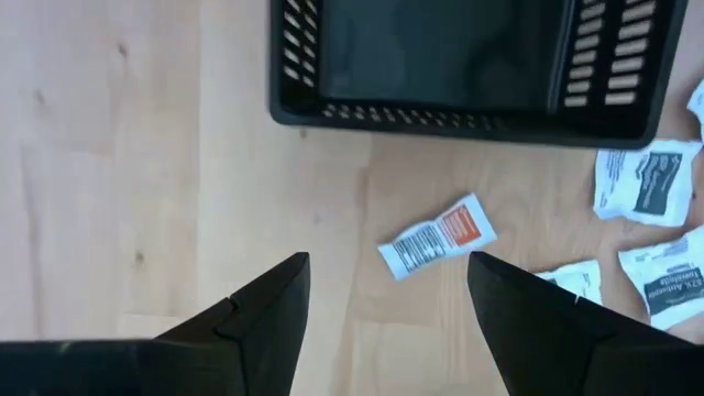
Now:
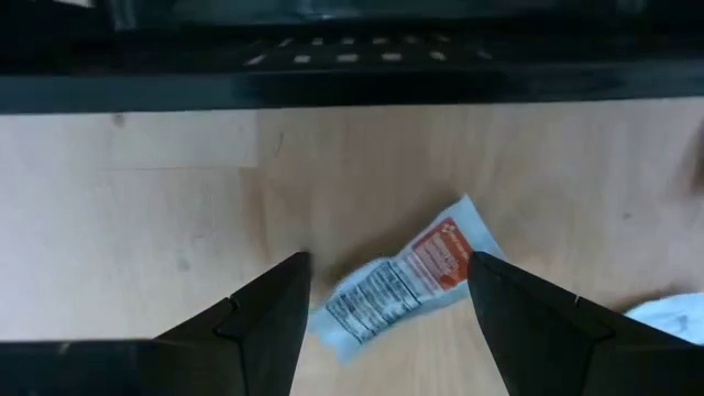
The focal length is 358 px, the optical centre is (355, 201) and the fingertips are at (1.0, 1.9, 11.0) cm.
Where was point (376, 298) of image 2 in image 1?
[421, 245]
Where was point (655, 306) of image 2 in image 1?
[571, 267]
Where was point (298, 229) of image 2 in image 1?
[383, 202]
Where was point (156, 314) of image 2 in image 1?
[293, 244]
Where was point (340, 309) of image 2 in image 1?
[400, 248]
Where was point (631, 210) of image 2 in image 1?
[558, 212]
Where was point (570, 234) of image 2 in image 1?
[526, 221]
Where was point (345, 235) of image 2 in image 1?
[407, 207]
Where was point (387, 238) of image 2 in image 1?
[429, 211]
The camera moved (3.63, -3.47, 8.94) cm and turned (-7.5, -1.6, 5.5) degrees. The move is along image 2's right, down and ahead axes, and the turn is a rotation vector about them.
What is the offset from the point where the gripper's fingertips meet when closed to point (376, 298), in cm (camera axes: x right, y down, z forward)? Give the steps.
Same point in image 1: (421, 245)
Lens distortion: small
With the camera's turn undone = (421, 245) rotated by (7.5, 1.6, -5.5) degrees = (433, 191)
Parallax in y = 191 - 298 = -107 px
Pixels from centre = 191 - 201 = -10 px
Depth = (focal length · move down - pixels from centre · move ahead) / parallax = (358 · (-3.47) - (-10) · 8.94) / (-107) = (-1242.26 - (-89.4)) / (-107) = -1152.86 / (-107) = 10.8 cm
Right of the camera = (x - centre x) · depth / focal length = (376 - 355) · 10.8 / 358 = 0.6 cm
Down from the camera = (y - centre y) · depth / focal length = (298 - 201) · 10.8 / 358 = 2.9 cm
Offset = (right, down, depth) - fingertips = (0.6, 2.9, 10.8) - (1.0, 1.9, 11.0) = (-0.4, 1.0, -0.2) cm
Between the fingers? yes
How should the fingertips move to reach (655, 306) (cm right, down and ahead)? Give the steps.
Same point in image 1: (571, 267)
Lens distortion: small
With the camera's turn undone = (571, 267) rotated by (7.5, 1.6, -5.5) degrees = (585, 199)
Parallax in y = 199 - 306 = -107 px
Pixels from centre = 199 - 201 = -2 px
Depth = (focal length · move down - pixels from centre · move ahead) / parallax = (358 · (-3.47) - (-2) · 8.94) / (-107) = (-1242.26 - (-17.88)) / (-107) = -1224.38 / (-107) = 11.4 cm
Right of the camera ≈ 9.7 cm
Down from the camera ≈ 3.4 cm
Offset = (right, down, depth) - fingertips = (9.7, 3.4, 11.4) - (1.0, 1.9, 11.0) = (8.7, 1.5, 0.4) cm
Between the fingers? no
